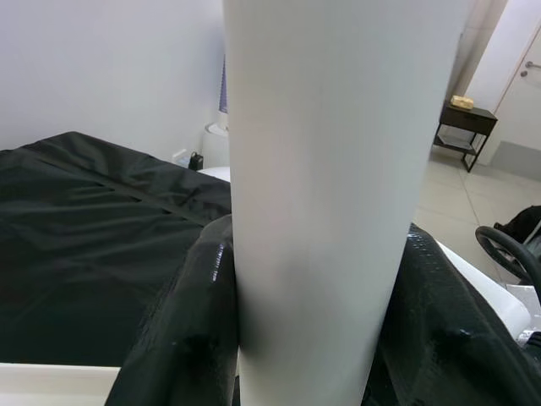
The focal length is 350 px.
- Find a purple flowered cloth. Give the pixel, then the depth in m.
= Can't see any purple flowered cloth.
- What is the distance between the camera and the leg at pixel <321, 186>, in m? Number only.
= 0.054
